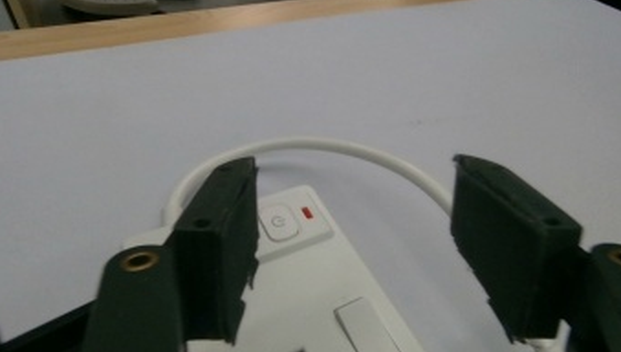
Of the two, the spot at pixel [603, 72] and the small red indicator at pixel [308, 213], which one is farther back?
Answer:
spot at pixel [603, 72]
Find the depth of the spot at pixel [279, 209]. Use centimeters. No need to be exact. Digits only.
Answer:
17
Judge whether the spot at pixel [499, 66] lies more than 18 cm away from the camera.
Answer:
yes
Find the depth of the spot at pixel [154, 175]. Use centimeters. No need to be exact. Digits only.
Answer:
22
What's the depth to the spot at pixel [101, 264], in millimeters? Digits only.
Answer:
177
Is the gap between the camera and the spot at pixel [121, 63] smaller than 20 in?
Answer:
yes
